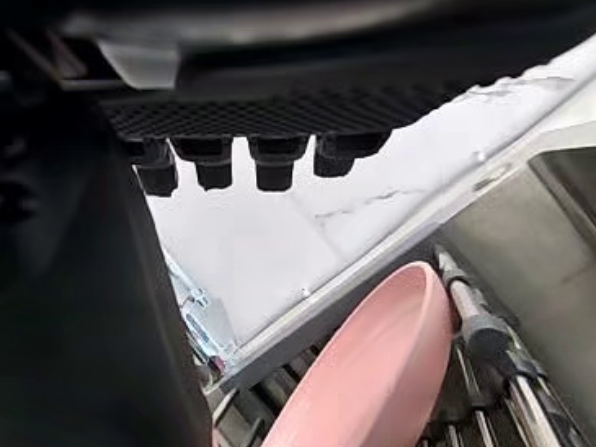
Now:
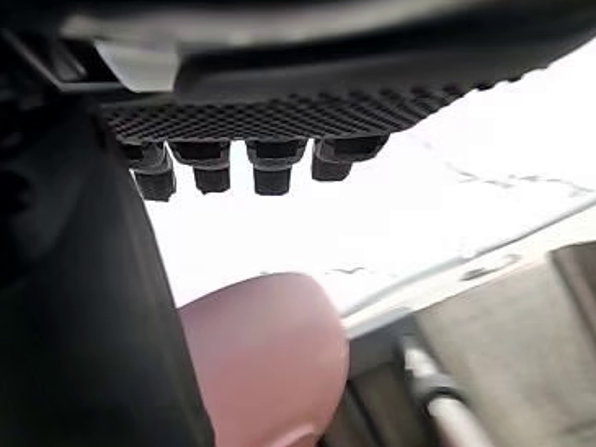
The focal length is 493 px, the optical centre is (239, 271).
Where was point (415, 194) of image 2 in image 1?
[430, 120]
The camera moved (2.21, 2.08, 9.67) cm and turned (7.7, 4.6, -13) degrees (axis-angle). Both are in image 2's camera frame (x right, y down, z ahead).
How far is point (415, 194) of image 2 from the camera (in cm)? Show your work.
Match in image 1: (430, 120)
Lens distortion: small
Without the rotation = (430, 120) rotated by (-7.7, -4.6, 13) degrees = (402, 232)
Disparity in y = 232 - 194 = 38 px
Pixels from centre = 232 - 271 = -39 px
Depth = (focal length · move down - pixels from centre · move ahead) / disparity = (493 · 2.08 - (-39) · 9.67) / 38 = (1025.44 - (-377.13)) / 38 = 1402.57 / 38 = 36.9 cm
